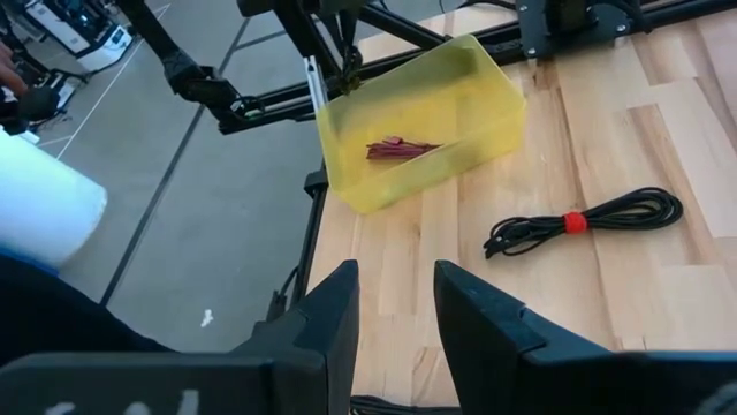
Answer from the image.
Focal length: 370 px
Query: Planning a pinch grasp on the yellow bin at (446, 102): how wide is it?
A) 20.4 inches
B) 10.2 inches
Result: B
